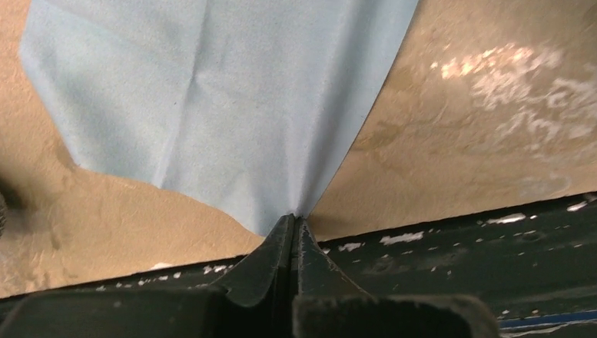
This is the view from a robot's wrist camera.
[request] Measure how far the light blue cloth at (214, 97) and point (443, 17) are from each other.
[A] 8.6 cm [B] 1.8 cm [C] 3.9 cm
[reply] [A]
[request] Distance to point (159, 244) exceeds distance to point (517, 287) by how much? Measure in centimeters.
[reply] 2.6 cm
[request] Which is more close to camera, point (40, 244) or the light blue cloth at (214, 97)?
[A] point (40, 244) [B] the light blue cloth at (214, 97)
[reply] [B]
